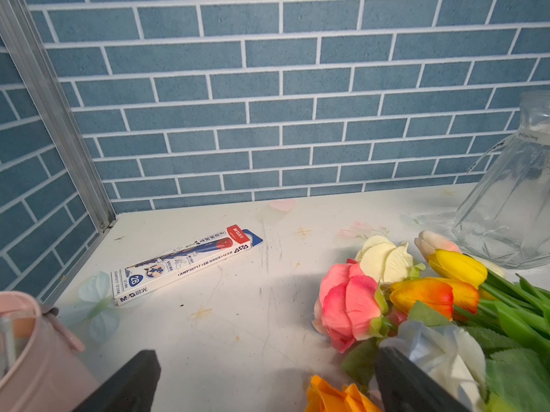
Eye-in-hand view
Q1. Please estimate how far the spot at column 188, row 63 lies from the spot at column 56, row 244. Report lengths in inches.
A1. It's about 13.6 inches.

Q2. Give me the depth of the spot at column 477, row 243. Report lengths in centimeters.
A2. 30.2 centimeters or so.

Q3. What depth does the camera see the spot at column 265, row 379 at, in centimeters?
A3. It's 18.9 centimeters away.

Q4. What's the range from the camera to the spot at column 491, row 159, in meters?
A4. The camera is 0.540 meters from the spot at column 491, row 159.

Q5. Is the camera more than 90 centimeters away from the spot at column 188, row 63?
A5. no

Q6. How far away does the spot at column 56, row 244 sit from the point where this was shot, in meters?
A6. Roughly 0.358 meters.

